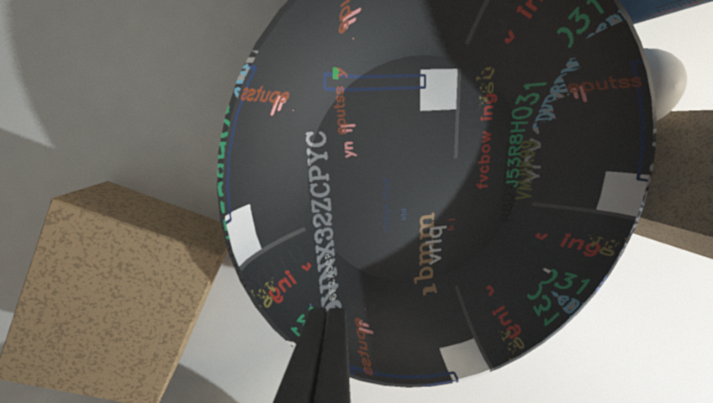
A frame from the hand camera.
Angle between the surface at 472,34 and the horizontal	47°
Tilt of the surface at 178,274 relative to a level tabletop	0°
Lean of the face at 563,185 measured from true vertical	41°
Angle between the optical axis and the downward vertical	18°
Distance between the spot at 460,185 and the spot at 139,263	7.1 inches
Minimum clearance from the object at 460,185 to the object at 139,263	0.6 inches
